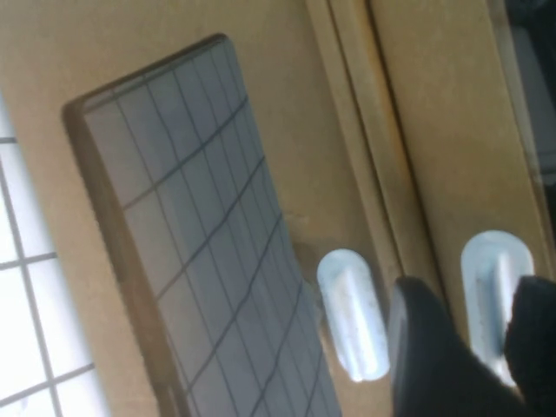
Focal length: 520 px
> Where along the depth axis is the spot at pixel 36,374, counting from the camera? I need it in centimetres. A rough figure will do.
20 cm from the camera.
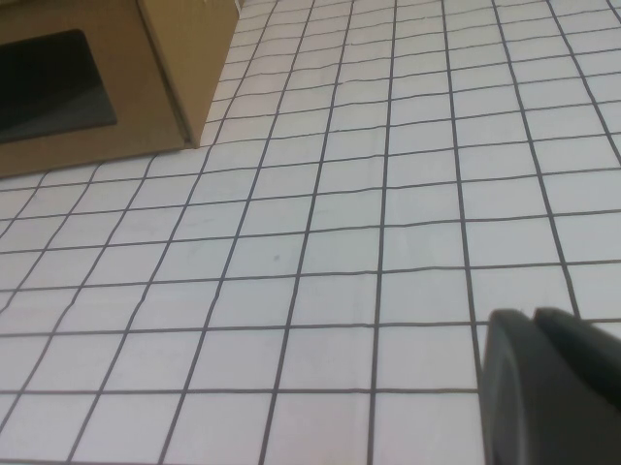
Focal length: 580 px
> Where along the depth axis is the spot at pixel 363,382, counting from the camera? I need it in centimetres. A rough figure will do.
28 cm from the camera.
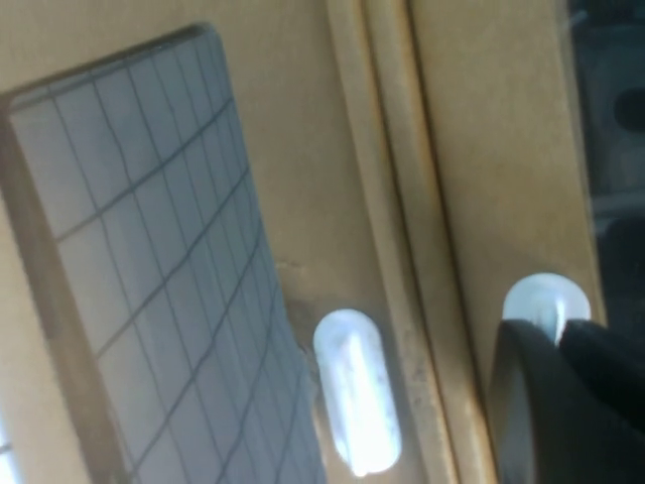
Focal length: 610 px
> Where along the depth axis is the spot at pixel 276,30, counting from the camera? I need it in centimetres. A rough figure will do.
14 cm from the camera.
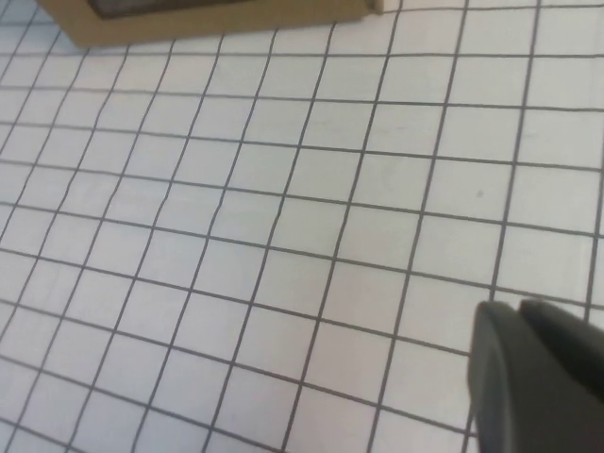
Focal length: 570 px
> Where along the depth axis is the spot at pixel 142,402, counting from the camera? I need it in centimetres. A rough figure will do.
37 cm from the camera.
